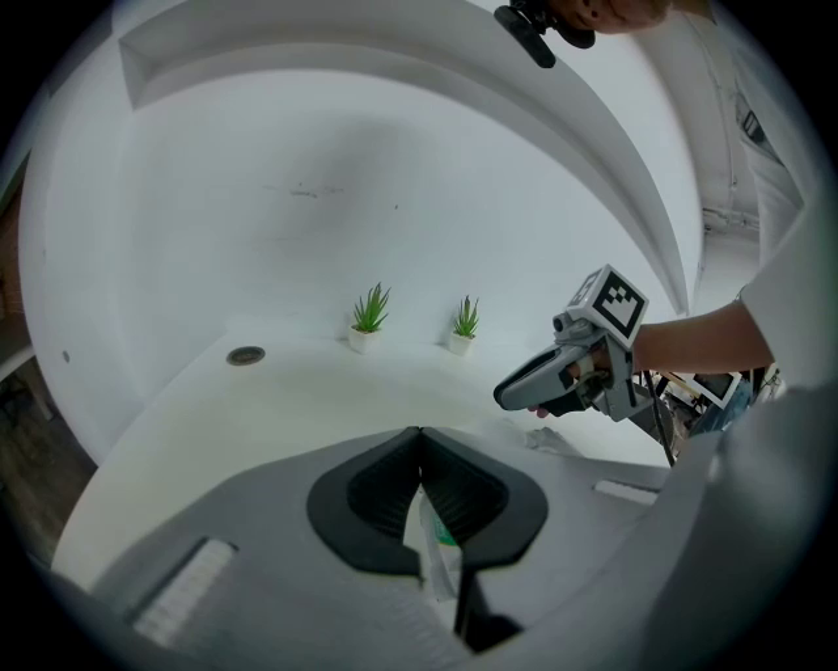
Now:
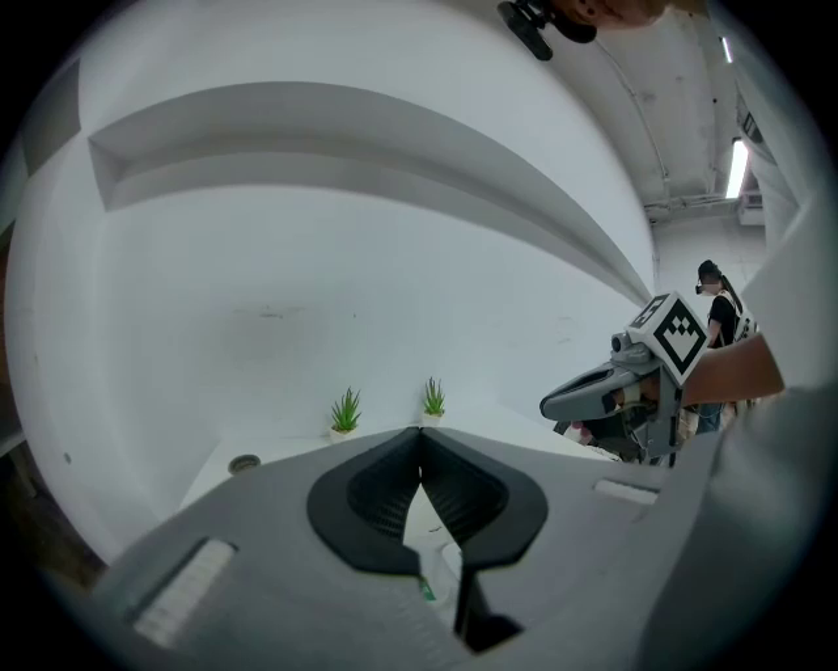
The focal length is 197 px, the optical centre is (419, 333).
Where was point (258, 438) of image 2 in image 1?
[267, 332]
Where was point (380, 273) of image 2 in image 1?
[429, 166]
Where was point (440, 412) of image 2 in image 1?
[471, 336]
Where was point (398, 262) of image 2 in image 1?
[451, 160]
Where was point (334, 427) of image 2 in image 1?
[355, 327]
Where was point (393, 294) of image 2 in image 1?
[441, 191]
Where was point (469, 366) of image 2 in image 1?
[507, 294]
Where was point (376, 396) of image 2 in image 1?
[404, 302]
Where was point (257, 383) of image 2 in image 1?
[275, 268]
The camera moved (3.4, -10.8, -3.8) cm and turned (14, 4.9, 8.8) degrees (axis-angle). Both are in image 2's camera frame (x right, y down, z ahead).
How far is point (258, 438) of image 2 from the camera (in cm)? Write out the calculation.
In image 1: (267, 332)
Lens distortion: too large to triangulate
Estimated depth ≈ 34.7 cm
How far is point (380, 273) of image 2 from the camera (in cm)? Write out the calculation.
In image 1: (429, 166)
Lens distortion: too large to triangulate
Estimated depth ≈ 43.9 cm
